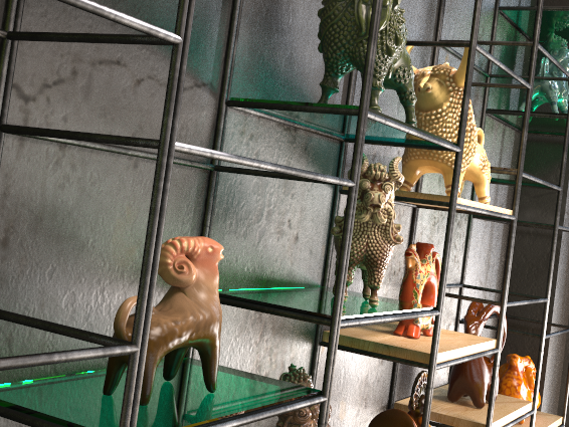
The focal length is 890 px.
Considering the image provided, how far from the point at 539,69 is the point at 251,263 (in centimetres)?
175

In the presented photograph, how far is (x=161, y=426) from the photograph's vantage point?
106cm

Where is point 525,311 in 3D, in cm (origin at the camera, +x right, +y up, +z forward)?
(87, -35, 326)

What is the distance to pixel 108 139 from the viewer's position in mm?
1007

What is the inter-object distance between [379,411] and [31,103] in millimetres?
1489

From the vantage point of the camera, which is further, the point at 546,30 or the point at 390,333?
the point at 546,30

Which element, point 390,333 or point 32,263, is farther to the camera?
point 390,333

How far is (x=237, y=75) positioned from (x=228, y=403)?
23.8 inches

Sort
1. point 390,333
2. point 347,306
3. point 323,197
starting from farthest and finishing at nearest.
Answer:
point 390,333, point 323,197, point 347,306

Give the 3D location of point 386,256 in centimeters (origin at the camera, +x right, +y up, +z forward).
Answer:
(18, -8, 162)

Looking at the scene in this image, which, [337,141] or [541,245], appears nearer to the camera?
[337,141]

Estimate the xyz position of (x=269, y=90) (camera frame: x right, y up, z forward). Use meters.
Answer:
(-0.03, 0.23, 1.67)

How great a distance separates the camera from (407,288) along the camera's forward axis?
205 cm

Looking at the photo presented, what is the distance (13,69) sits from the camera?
1.10 m

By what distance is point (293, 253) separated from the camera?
183cm

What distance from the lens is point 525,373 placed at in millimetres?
2960

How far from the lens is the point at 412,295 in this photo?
204 cm

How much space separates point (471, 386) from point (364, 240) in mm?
1024

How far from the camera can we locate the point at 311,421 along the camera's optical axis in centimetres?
162

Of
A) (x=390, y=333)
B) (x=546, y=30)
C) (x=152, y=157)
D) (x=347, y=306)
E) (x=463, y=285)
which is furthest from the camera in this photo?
(x=546, y=30)

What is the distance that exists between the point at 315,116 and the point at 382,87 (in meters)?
0.13

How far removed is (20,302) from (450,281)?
1796mm

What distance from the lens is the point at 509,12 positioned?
288 centimetres
